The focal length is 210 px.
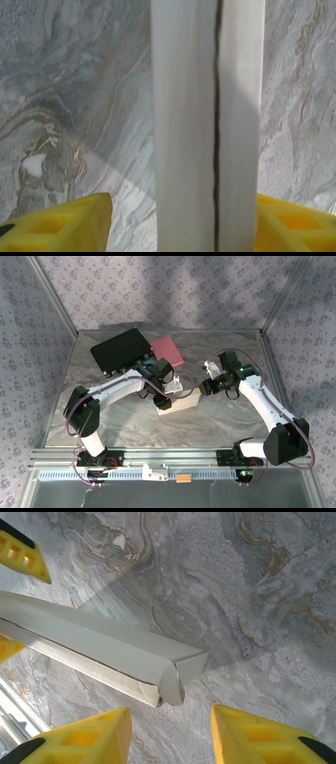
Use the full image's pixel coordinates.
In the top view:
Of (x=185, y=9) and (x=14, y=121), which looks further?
(x=14, y=121)

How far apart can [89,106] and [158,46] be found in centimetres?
13.9

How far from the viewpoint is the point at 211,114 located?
5.5cm

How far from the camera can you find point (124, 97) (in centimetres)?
17.9

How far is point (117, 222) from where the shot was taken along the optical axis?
0.192m

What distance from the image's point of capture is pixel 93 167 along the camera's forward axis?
0.184 meters

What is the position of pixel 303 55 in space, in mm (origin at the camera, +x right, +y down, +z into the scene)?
(122, -66, 187)

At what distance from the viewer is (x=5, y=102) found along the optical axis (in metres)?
0.171

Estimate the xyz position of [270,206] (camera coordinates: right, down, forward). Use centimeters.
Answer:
(3.6, 2.9, 7.4)

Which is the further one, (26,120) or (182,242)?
(26,120)

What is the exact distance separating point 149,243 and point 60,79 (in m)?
0.172

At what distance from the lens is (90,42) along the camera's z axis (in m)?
0.171

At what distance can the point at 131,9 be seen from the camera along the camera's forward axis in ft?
0.558

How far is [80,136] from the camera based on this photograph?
0.180m

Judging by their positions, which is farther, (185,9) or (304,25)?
(304,25)

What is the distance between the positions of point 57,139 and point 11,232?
0.130 meters

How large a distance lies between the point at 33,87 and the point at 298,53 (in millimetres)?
235
